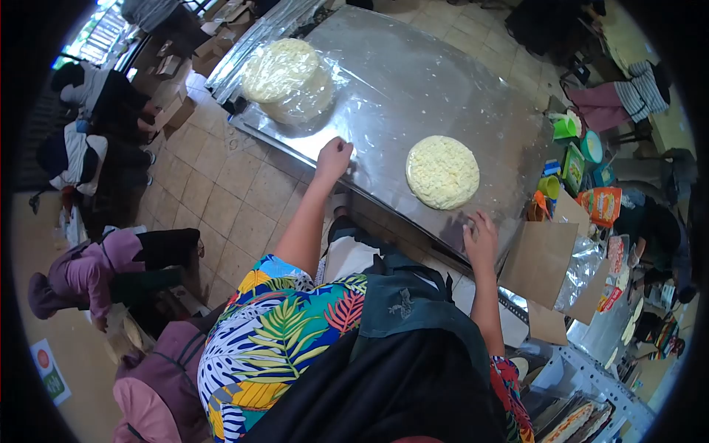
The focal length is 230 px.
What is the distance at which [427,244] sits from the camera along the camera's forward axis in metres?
1.344

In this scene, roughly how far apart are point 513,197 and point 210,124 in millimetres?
1922

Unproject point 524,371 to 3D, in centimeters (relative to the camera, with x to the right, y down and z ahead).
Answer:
(58.4, 48.9, 52.4)

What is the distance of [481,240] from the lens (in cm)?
43.7

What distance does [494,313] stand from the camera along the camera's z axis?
38.7 centimetres

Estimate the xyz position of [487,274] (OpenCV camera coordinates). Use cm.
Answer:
(27.2, 8.8, 42.1)

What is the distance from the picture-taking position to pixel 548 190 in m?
0.521

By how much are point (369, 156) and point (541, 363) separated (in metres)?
0.959

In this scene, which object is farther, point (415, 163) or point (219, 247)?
point (219, 247)

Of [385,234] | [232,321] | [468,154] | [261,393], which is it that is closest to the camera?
[261,393]

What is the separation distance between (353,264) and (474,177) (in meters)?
0.389

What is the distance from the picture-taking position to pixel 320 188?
424mm

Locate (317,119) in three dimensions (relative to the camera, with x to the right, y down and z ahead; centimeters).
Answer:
(-11.0, -29.8, 53.8)

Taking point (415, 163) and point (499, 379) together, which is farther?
point (415, 163)

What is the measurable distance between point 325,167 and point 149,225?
6.629ft

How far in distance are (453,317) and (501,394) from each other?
5.05 inches

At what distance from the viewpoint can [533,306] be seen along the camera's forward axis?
451 millimetres

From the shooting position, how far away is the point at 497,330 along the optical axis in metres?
0.361

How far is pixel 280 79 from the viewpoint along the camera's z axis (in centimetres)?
40.1

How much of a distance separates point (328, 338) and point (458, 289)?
4.462 ft

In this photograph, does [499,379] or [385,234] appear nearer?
[499,379]

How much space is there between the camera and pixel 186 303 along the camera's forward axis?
1261mm

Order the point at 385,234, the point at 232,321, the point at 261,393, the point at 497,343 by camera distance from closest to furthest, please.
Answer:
the point at 261,393
the point at 232,321
the point at 497,343
the point at 385,234
